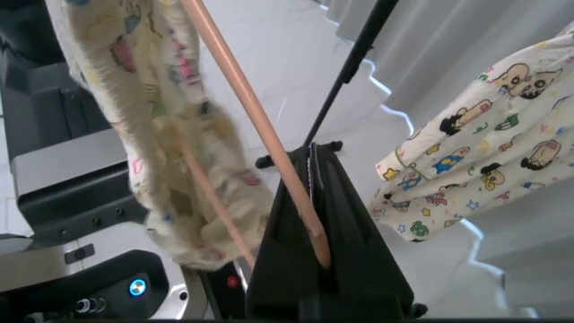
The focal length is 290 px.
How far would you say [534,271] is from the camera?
3.546 feet

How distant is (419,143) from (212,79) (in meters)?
1.110

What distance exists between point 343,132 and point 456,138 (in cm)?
94.3

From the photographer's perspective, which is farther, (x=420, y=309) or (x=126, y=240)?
(x=420, y=309)

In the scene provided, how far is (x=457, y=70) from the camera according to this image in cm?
118.1

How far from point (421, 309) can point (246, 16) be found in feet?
5.430

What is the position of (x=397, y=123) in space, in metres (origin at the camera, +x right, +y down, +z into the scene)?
(0.580, -0.196, 1.501)

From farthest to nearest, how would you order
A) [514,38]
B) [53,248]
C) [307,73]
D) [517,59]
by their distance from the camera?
[307,73]
[514,38]
[517,59]
[53,248]

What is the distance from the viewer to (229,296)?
2.332 ft

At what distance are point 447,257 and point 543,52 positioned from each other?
1.062m

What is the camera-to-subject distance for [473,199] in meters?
0.610

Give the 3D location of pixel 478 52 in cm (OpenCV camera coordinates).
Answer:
(73.1, -41.3, 108.7)

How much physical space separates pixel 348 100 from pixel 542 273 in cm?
106.4

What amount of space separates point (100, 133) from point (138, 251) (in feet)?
0.491

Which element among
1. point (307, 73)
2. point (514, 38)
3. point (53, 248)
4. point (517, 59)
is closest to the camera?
point (53, 248)

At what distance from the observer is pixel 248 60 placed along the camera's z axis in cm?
147.5

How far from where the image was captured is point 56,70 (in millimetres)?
367

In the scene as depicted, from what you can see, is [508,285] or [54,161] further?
[508,285]

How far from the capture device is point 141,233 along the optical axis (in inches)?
12.24

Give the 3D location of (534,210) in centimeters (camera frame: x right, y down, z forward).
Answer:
(90.2, 18.0, 103.8)

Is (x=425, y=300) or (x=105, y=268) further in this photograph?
(x=425, y=300)

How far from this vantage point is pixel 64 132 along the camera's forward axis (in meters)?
0.338

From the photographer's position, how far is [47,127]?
33.8 centimetres
